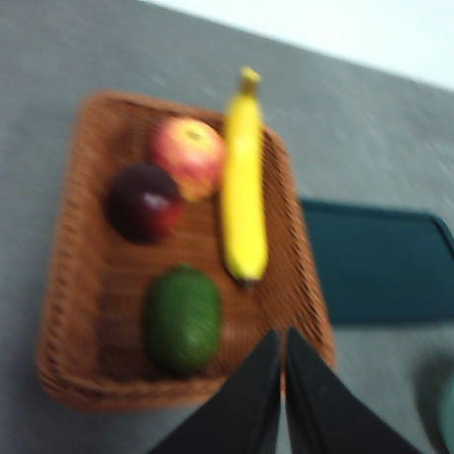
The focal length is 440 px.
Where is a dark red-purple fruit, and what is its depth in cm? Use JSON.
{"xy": [143, 202], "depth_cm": 35.1}
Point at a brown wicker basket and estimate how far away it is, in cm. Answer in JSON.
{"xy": [80, 324], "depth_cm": 30.2}
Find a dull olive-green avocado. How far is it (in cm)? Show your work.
Location: (183, 319)
Endpoints: (143, 320), (221, 320)
Size in the image = 221 − 143 = 78 px
Physical size ≈ 5.5 cm
Distance = focal length × physical size / size in the image = 440 × 5.5 / 78 = 31.0 cm
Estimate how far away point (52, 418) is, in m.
0.293
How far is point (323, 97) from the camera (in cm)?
69.5
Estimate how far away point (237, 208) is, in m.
0.408
